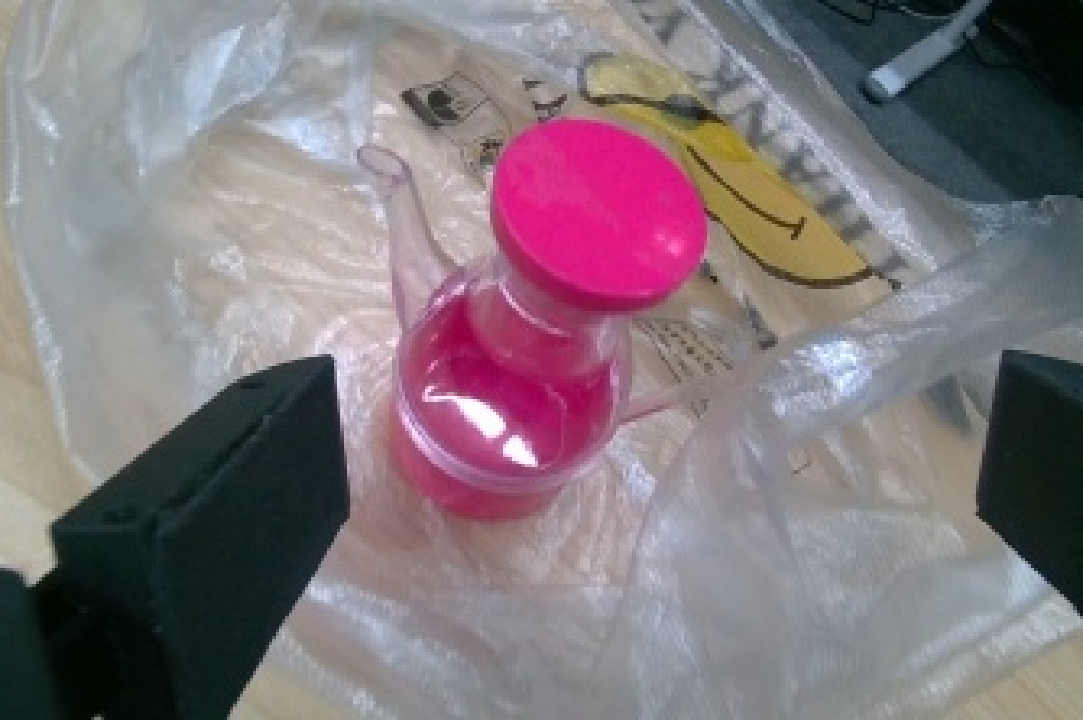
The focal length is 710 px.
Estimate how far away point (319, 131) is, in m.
0.259
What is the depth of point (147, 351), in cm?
19.5
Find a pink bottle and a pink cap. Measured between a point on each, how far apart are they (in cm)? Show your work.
Pink bottle: at (513, 355), depth ≈ 15.3 cm
Pink cap: at (598, 218), depth ≈ 13.2 cm
Difference in the image plane ≈ 3.2 cm
Depth difference = 15.3 − 13.2 = 2.1 cm
Distance = √(difference in the image plane² + depth difference²) = √(3.2² + 2.1²) = 3.8 cm
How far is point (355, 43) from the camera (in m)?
0.284
